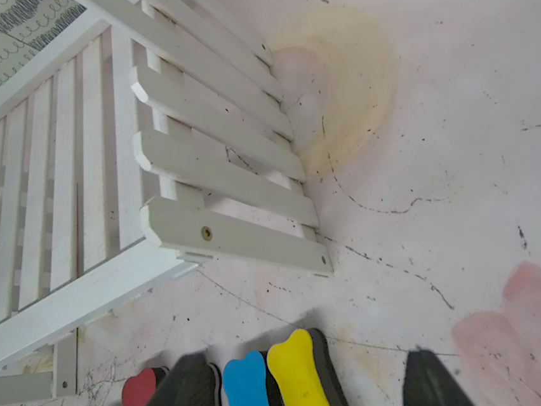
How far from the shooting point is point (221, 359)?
361 mm

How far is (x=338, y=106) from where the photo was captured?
343 millimetres

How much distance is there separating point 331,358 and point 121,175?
0.179 meters

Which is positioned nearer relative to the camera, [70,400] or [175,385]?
[175,385]

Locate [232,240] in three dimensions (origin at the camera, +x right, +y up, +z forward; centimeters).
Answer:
(-1.8, -1.6, 22.1)

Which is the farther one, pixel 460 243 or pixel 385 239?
pixel 385 239

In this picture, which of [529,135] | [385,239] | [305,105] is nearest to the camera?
[529,135]

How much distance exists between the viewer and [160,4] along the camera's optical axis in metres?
0.257

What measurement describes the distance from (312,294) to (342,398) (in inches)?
2.56

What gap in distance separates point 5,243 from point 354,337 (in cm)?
24.9

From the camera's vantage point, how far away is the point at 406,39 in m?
0.318

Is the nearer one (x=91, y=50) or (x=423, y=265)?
(x=423, y=265)

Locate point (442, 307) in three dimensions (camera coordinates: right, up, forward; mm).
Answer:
(108, -59, 272)

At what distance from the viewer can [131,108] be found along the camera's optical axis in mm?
272

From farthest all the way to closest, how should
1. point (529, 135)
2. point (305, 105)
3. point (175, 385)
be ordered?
point (305, 105), point (529, 135), point (175, 385)

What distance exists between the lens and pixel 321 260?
304 mm

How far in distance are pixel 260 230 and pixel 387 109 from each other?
143 mm

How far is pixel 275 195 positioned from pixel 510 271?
0.148 meters

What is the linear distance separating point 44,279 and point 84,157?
0.074 meters

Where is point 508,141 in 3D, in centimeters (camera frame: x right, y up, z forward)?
(15.5, 3.8, 26.4)

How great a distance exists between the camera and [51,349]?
48.7cm

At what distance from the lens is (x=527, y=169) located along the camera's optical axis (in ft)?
0.838

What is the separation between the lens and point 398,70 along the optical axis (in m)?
0.317
